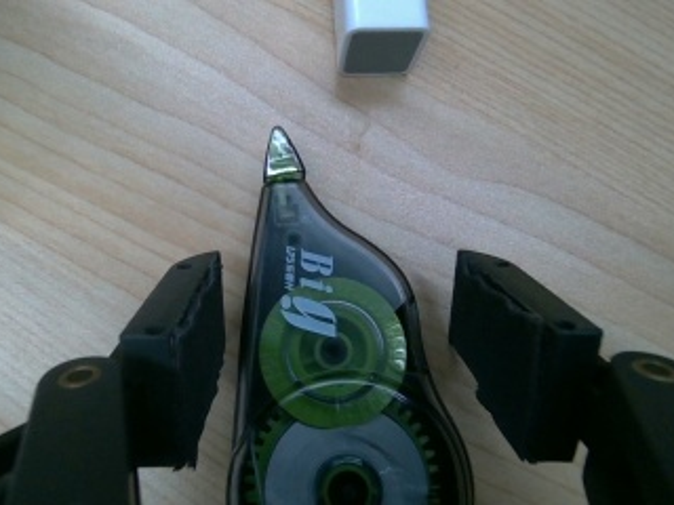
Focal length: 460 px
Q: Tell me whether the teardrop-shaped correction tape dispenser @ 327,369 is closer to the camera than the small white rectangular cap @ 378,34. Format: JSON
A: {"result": true}
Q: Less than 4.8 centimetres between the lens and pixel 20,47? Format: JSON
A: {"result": false}
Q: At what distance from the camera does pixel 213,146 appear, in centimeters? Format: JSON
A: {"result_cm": 11.5}
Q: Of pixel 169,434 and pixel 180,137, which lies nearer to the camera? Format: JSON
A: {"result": "pixel 169,434"}
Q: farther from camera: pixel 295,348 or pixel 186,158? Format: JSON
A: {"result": "pixel 186,158"}
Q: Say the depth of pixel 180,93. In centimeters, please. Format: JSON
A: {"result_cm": 11.7}
